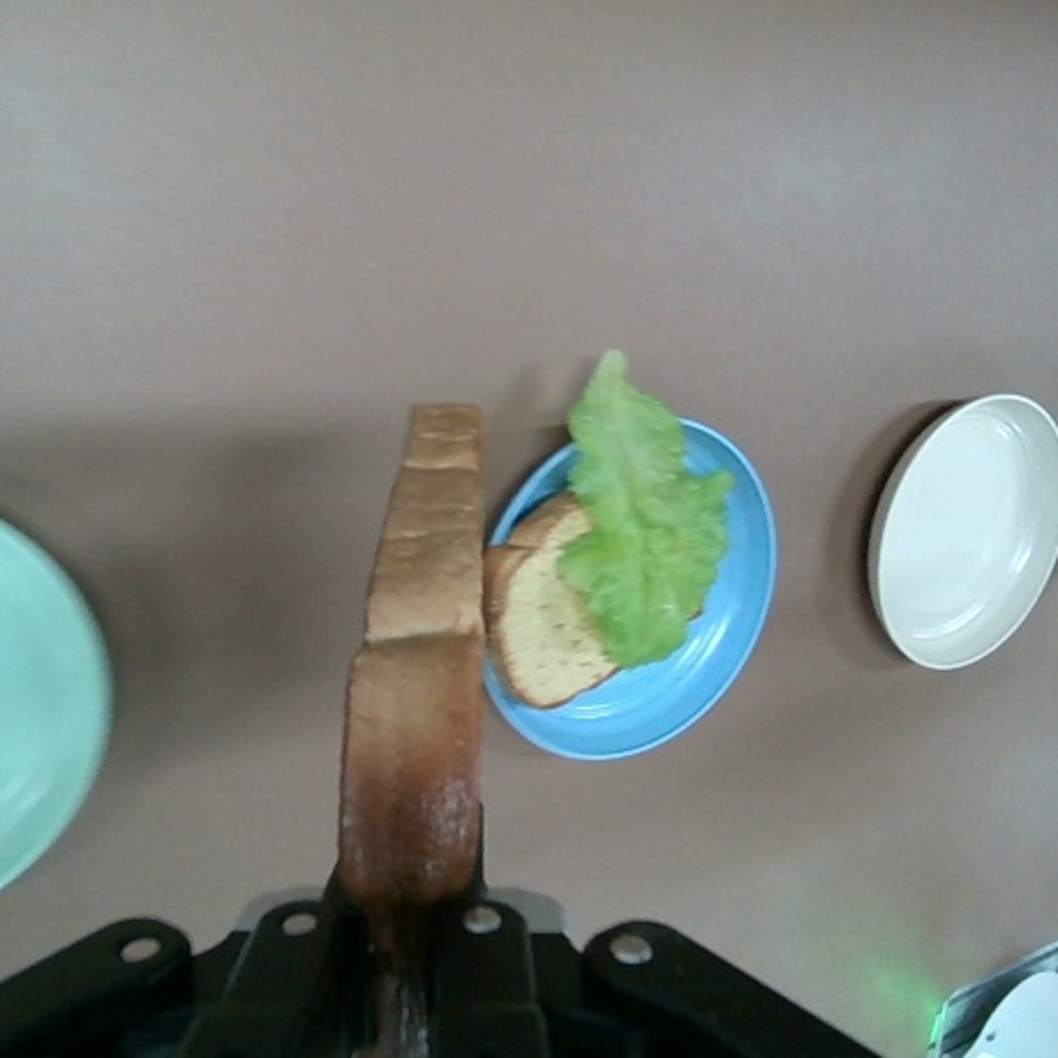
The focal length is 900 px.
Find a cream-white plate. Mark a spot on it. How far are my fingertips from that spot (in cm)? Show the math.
Where the fingertips would meet: pixel (415, 851), depth: about 16.4 cm
Cream-white plate: pixel (975, 502), depth: about 64.5 cm
Ahead = object depth - fingertip depth = 64.5 - 16.4 = 48.1 cm
Right of the fingertips: about 37.6 cm
Down from the fingertips: about -7.0 cm
Total distance = sqrt(ahead^2 + right^2 + down^2) = sqrt(48.1^2 + 37.6^2 + (-7.0)^2) = 61.5 cm
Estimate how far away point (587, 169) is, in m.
0.452
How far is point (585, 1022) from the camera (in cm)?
10.6
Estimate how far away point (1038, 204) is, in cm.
60.5
